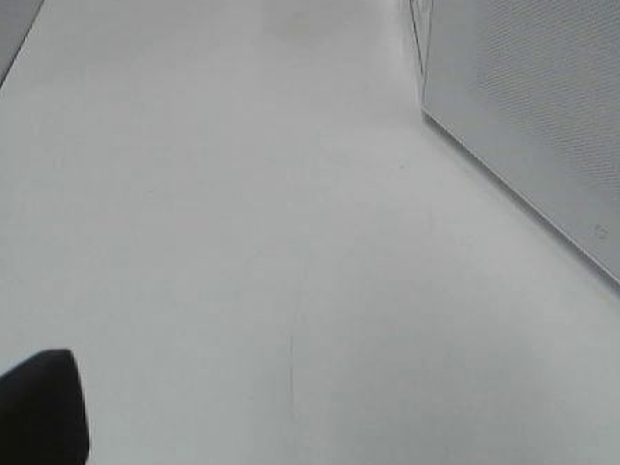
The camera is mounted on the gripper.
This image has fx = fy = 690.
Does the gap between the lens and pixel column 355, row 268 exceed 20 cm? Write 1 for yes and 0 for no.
1
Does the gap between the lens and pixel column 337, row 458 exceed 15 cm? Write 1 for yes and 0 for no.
1
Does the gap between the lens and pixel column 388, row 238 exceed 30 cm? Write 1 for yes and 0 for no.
1
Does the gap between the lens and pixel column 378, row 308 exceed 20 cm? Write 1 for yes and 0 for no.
1
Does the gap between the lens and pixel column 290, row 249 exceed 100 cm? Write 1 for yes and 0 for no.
0
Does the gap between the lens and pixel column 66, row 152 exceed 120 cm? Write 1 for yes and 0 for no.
0
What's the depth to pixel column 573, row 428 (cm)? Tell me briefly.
Close to 37 cm.
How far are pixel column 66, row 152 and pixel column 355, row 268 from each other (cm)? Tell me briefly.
About 25 cm.
